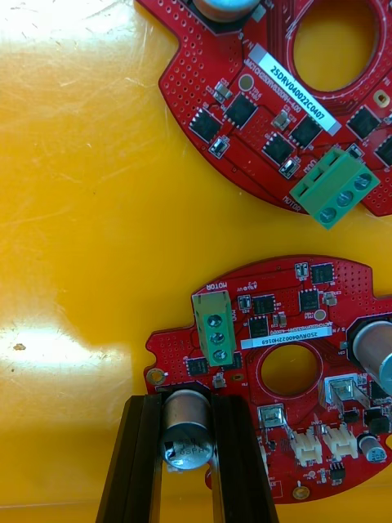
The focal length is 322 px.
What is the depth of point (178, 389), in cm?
10.5
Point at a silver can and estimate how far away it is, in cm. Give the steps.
Location: (187, 436)
Endpoints: (163, 429), (211, 429)
Size in pixels = 211 - 163 = 48 px
Physical size ≈ 1.4 cm
Distance = focal length × physical size / size in pixels = 322 × 1.4 / 48 = 9.4 cm
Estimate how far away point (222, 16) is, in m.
0.066
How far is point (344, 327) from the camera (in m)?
0.100
